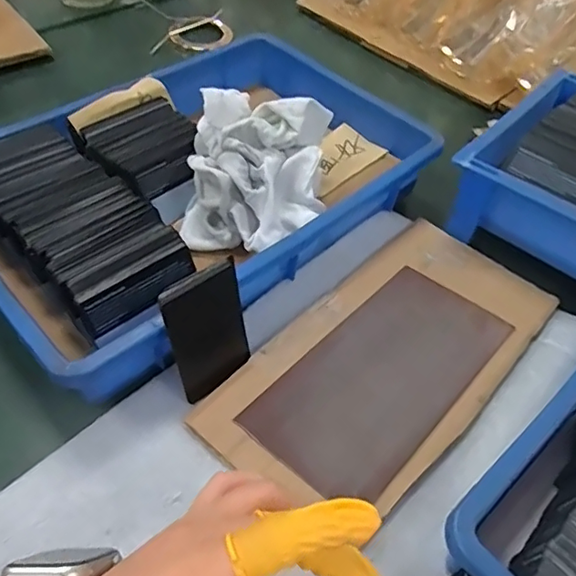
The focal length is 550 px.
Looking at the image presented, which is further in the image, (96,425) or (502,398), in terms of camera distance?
(502,398)

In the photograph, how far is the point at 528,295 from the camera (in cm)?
44.0

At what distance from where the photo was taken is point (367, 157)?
0.52 m

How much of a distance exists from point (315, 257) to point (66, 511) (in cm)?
25.3

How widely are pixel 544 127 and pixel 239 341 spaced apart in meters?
0.32

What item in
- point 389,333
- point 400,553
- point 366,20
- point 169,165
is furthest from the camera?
point 366,20

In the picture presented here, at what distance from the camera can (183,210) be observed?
0.47 m

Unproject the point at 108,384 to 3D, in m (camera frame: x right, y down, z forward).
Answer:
(-0.111, 0.060, 0.341)

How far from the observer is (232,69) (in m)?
0.55

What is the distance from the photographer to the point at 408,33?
67.7cm

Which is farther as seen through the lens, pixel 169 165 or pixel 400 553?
pixel 169 165

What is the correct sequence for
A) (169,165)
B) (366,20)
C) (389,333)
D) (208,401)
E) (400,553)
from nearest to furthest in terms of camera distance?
(400,553) < (208,401) < (389,333) < (169,165) < (366,20)

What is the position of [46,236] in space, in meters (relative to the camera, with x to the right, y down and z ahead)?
(-0.166, -0.035, 0.376)

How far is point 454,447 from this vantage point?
36.1cm

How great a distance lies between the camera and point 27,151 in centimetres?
42.6

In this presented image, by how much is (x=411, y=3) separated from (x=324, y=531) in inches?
26.19

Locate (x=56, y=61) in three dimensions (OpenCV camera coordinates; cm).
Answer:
(-25.5, -25.0, 60.5)

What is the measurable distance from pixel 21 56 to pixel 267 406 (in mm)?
478

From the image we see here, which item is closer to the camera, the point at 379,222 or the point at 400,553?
the point at 400,553

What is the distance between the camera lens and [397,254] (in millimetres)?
458

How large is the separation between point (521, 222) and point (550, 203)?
28mm

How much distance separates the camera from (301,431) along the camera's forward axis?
13.80 inches

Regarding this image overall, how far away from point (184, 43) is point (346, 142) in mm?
274
